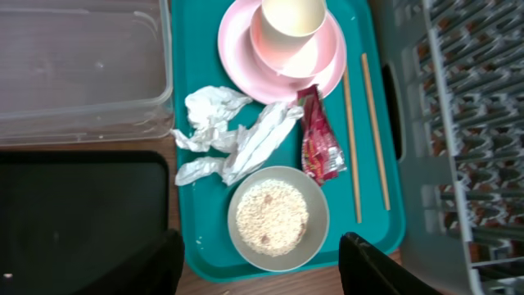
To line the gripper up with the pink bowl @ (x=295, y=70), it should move 4.4 cm to the right and 0.9 cm up.
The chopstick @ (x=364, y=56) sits 40.1 cm from the gripper's fingertips.
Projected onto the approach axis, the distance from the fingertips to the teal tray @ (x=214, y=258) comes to 16.7 cm.
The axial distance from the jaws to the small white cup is 26.6 cm.
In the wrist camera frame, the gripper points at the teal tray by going down.
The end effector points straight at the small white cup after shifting 3.5 cm to the right and 7.3 cm up.
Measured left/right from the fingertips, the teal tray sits 6.1 cm to the left.
